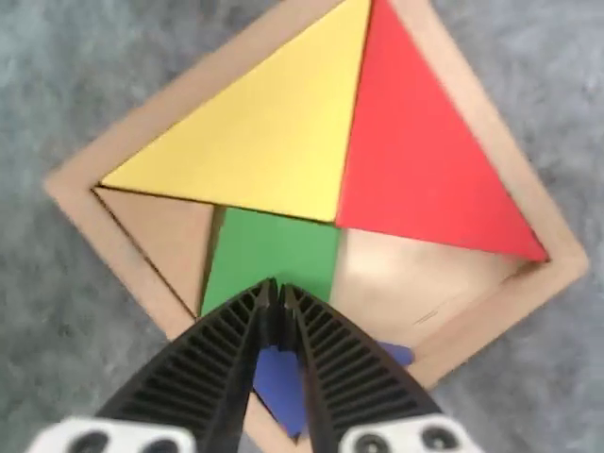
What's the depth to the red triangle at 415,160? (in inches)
The red triangle at 415,160 sits about 5.2 in away.

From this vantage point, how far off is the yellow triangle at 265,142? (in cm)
I'd estimate 12.7 cm.

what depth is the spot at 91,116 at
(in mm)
Looks like 133 mm.

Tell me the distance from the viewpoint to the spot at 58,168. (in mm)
It's 133 mm away.

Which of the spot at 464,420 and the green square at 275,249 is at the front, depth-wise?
The green square at 275,249, it seems.

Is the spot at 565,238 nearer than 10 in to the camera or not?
yep

